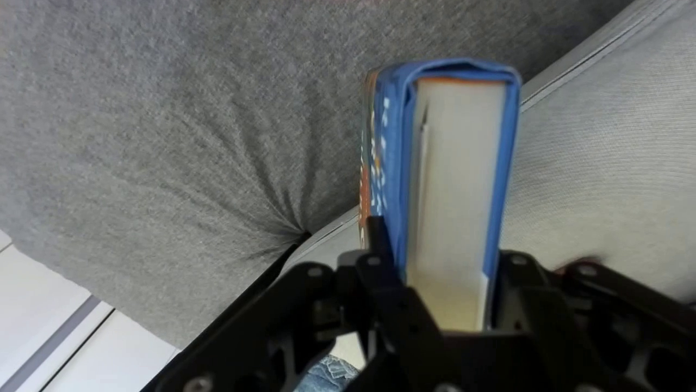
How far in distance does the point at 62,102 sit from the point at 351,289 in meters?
0.837

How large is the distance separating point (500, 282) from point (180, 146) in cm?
70.7

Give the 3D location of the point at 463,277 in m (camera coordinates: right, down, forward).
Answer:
(0.041, 0.029, 0.146)

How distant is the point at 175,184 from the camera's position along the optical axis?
0.795 m

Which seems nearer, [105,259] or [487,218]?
[487,218]

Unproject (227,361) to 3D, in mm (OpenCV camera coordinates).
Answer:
(-26, 35, 85)

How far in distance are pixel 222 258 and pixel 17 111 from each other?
0.490 meters

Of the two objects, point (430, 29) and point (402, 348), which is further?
point (430, 29)

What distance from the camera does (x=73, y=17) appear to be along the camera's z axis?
619 millimetres

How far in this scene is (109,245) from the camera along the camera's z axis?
1.014 metres

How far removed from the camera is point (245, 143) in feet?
2.220

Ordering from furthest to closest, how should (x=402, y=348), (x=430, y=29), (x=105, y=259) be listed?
(x=105, y=259)
(x=430, y=29)
(x=402, y=348)

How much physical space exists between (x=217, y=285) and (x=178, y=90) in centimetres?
52.2

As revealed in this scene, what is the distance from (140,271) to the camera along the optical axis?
3.462 feet

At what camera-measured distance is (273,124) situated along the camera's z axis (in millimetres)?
637

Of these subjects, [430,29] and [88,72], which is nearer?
[430,29]

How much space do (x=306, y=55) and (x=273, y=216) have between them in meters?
0.332

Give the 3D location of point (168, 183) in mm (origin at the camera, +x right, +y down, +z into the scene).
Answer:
(-366, -31, 800)

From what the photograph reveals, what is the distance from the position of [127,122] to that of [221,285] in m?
0.448

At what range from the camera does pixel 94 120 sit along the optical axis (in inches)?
29.29

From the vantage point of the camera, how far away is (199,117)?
0.669 metres

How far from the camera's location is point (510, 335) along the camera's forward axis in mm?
96

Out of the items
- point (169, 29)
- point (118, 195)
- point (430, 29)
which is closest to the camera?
point (430, 29)
